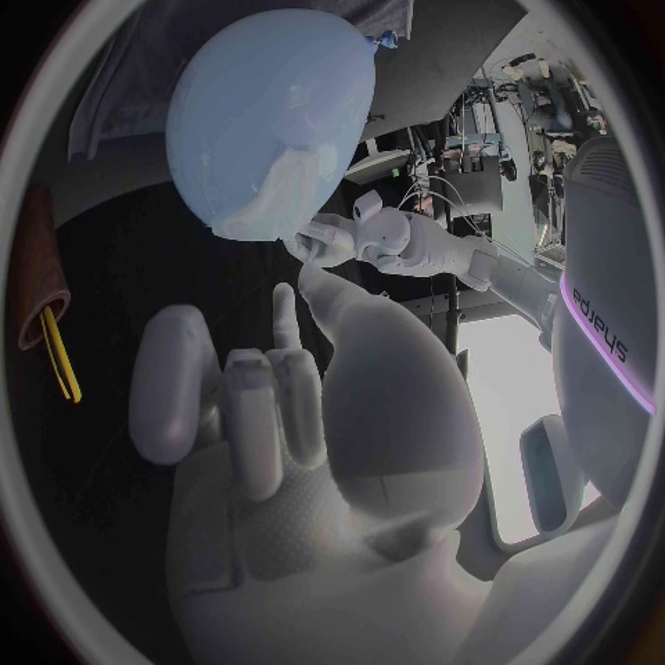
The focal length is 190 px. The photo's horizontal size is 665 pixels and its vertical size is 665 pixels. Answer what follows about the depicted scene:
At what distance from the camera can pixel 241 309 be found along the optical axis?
76.3 cm

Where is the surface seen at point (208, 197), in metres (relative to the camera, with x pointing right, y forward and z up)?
(-0.091, 0.112, 0.083)

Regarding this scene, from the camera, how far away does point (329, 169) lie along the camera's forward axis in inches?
5.02

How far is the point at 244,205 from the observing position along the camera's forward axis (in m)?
0.120

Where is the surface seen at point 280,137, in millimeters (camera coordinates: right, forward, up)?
(-29, 91, 97)

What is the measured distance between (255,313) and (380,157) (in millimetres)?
1291

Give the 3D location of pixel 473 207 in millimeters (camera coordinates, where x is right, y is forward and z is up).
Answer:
(1054, 993, 725)

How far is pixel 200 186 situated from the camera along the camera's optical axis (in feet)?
0.340

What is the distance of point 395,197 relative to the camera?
1.998 meters

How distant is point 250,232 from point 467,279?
0.508 meters

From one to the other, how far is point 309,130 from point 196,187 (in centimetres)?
9.1

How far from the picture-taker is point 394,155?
1.135 meters

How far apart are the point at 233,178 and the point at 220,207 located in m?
0.026

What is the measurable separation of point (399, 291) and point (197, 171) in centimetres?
325.8

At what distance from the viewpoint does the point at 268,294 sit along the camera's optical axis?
3.025ft

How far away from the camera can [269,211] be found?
0.133 m

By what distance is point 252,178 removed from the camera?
10.4cm
